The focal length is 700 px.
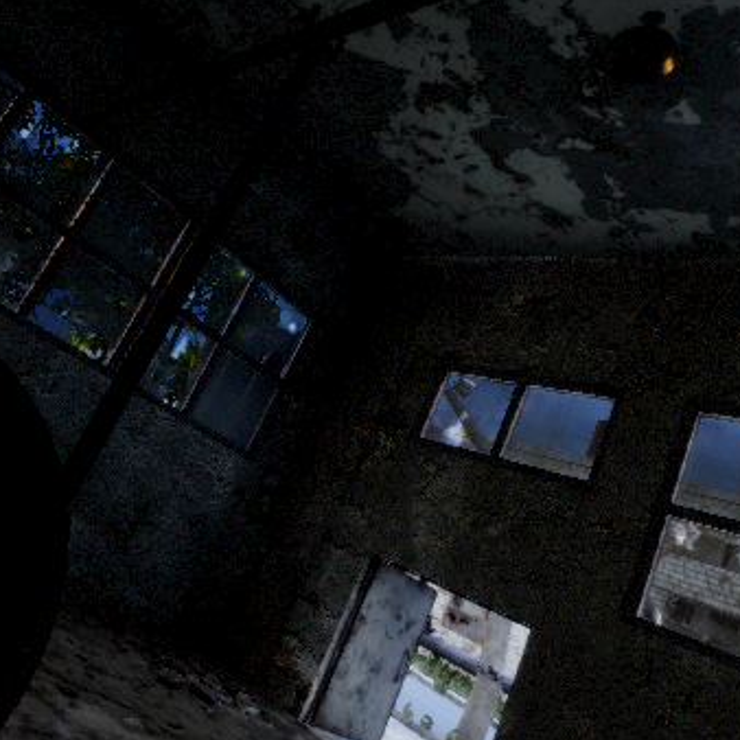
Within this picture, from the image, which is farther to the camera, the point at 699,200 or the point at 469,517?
the point at 469,517

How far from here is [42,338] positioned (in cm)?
787

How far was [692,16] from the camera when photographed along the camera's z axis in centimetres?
583

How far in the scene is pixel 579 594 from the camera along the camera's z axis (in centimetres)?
789

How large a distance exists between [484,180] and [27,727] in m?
7.56

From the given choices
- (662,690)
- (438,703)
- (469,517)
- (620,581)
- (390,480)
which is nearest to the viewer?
(662,690)

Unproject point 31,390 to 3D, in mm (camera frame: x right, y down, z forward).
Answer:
(-3967, 243, 7825)

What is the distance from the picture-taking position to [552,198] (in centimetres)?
889

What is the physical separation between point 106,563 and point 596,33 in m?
8.08

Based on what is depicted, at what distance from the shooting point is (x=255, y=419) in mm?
11353

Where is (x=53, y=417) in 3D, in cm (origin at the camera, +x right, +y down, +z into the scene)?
(-380, 56, 807)

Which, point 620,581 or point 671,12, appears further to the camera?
point 620,581

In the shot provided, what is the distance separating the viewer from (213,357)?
9631 millimetres

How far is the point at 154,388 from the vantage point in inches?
617

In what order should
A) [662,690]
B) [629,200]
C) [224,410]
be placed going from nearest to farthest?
[662,690] → [629,200] → [224,410]

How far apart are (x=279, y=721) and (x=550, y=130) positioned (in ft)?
24.2

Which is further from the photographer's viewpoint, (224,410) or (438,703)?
(438,703)

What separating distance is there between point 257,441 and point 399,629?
10.5 ft

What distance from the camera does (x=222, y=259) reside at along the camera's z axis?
16659 millimetres

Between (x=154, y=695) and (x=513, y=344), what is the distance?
241 inches

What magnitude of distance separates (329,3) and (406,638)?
8.11m

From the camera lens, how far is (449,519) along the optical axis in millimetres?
9185

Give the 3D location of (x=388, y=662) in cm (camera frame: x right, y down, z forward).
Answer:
(19, 387, 989)
